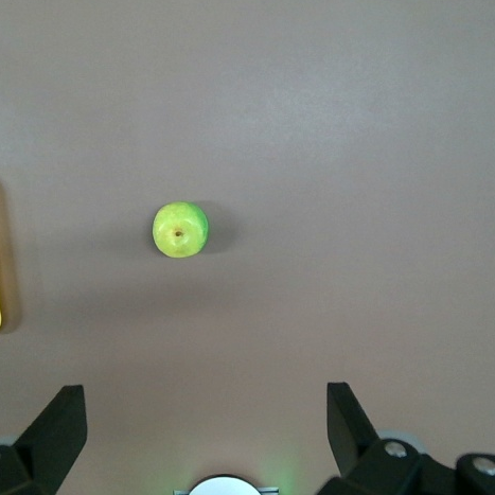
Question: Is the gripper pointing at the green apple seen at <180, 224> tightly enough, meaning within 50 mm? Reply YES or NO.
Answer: NO

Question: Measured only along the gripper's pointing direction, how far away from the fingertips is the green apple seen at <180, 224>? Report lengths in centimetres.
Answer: 41.7 cm along the approach axis.

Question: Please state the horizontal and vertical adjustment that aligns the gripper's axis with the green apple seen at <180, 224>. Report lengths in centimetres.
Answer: Move 5.9 cm left and 3.7 cm up.

